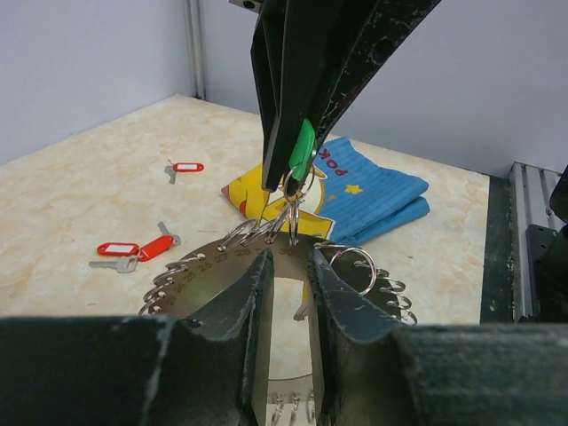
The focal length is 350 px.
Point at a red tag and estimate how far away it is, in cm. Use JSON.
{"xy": [162, 243], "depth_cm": 41.8}
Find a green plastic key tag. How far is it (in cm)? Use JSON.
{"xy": [303, 151], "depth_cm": 14.2}
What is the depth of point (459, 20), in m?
0.575
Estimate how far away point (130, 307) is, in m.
0.350
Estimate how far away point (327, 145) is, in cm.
57.2
